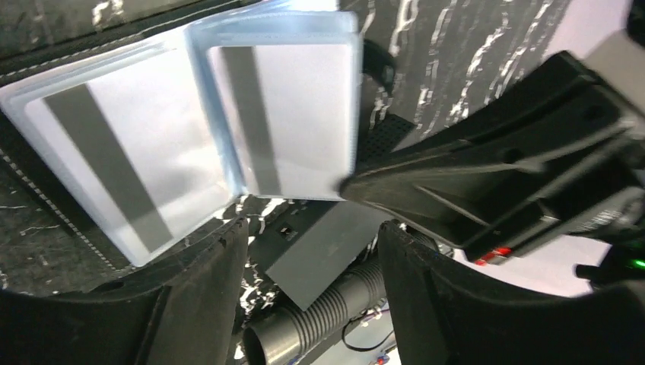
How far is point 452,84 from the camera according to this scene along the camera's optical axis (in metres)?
0.323

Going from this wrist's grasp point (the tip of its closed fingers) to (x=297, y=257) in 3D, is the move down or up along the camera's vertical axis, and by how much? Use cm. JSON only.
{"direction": "down", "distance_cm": 3.3}

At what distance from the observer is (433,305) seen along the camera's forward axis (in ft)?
0.262

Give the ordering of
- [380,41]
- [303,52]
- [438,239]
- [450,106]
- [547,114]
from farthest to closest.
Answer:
[450,106] > [380,41] > [438,239] > [547,114] > [303,52]

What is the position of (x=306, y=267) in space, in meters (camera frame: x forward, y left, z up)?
(0.250, 0.008, -0.062)

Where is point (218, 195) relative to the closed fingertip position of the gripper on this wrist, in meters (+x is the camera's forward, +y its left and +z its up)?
(0.020, 0.048, 0.013)

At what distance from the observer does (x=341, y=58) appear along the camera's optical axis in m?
0.120

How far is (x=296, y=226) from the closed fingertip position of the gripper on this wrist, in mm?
80

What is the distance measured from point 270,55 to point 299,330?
240mm

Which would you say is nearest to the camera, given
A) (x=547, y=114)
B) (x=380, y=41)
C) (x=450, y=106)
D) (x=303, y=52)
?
(x=303, y=52)

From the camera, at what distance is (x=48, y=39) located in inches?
4.01

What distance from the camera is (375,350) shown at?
711mm

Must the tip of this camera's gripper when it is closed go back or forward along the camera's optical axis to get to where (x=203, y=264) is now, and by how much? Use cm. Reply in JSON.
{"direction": "back", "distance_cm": 5.7}

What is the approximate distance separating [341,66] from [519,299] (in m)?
0.095

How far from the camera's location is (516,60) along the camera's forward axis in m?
0.417

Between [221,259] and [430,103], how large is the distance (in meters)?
0.265

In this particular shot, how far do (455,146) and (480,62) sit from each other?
0.768 ft

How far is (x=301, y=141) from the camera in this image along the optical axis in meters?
0.151

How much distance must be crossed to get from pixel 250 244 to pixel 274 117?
116 mm

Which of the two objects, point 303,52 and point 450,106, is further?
point 450,106

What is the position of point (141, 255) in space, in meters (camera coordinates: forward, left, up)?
(0.154, 0.082, -0.033)

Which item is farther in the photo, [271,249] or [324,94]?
[271,249]

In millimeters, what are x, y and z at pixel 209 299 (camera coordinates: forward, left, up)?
(98, 32, -34)

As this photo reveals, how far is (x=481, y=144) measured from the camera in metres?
0.161

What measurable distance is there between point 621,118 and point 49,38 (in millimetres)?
202

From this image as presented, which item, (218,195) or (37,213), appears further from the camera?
(218,195)

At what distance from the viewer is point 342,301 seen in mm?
325
